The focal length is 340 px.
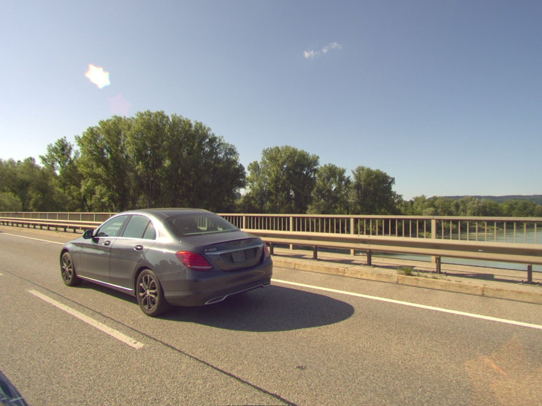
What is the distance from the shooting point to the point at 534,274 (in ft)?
18.1

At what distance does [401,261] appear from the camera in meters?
7.63

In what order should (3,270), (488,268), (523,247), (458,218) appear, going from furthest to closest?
(3,270), (458,218), (488,268), (523,247)

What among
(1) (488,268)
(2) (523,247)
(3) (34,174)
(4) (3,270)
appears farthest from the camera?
(3) (34,174)

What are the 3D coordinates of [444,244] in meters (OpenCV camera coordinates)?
(3.03, 0.71, 6.04)

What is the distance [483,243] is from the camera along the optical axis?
18.3 ft

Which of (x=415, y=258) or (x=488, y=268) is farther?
(x=415, y=258)

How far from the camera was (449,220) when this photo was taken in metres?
7.24

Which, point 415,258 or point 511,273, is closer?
point 511,273

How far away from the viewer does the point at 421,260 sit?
766cm

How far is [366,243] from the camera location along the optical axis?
693 cm

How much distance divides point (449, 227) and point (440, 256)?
115 centimetres

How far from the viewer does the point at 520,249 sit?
5.39m

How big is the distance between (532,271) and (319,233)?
3868 millimetres

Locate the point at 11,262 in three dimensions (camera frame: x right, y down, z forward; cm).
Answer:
(-708, 158, 894)

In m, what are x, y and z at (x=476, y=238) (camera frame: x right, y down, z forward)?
(4.10, 0.68, 6.95)

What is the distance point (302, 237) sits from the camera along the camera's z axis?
25.8 ft

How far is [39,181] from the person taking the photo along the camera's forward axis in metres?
75.0

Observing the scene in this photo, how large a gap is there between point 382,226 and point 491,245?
2.70m

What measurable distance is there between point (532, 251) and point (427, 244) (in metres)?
1.45

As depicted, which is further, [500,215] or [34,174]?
[34,174]

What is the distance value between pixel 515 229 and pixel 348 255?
3.32m

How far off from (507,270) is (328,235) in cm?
328
